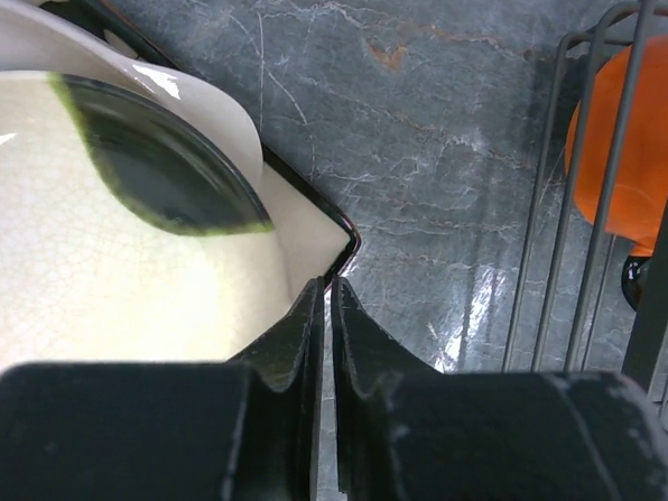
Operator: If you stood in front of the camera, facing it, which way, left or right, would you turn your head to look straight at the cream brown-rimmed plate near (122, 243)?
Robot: right
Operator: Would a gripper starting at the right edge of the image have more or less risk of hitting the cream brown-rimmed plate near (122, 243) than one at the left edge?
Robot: less
